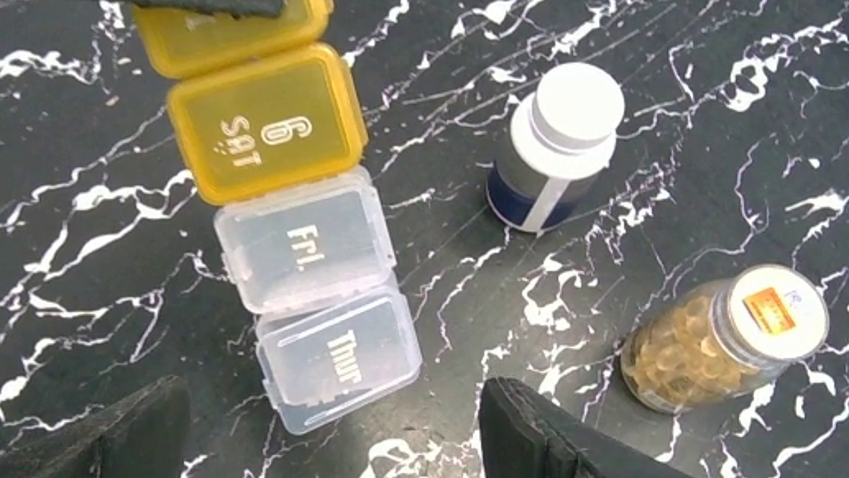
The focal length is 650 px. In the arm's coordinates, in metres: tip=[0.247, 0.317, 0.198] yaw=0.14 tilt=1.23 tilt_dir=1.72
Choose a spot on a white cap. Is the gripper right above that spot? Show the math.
White cap: at (779, 311)
Going straight down, the gripper lands at: (337, 409)
Gap right in the picture ~ 0.167 m
Gap up in the picture ~ 0.049 m
Picture right, in the arm's axes = (cos(yaw), sin(yaw)) = (cos(0.14), sin(0.14)) = (0.990, 0.140)
Picture up, in the arm's axes = (-sin(yaw), cos(yaw)) = (-0.140, 0.990)
Move = gap right * picture right + gap up * picture up = 0.167 * (0.990, 0.140) + 0.049 * (-0.140, 0.990) = (0.158, 0.072) m
Target = tip + move = (0.247, 0.317) + (0.158, 0.072) = (0.405, 0.389) m
Length of the move = sqrt(0.158**2 + 0.072**2) = 0.174 m
Lined up (within 0.02 m)? 0.174 >= 0.02, so no
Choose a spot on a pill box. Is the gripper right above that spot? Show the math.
Pill box: at (275, 122)
Going straight down, the gripper lands at: (337, 409)
Gap right in the picture ~ -0.012 m
Gap up in the picture ~ 0.055 m
Picture right, in the arm's axes = (cos(yaw), sin(yaw)) = (cos(0.14), sin(0.14)) = (0.990, 0.140)
Picture up, in the arm's axes = (-sin(yaw), cos(yaw)) = (-0.140, 0.990)
Move = gap right * picture right + gap up * picture up = -0.012 * (0.990, 0.140) + 0.055 * (-0.140, 0.990) = (-0.020, 0.053) m
Target = tip + move = (0.247, 0.317) + (-0.020, 0.053) = (0.227, 0.370) m
Length of the move = sqrt((-0.020)**2 + 0.053**2) = 0.057 m
Lined up (within 0.02 m)? 0.057 >= 0.02, so no
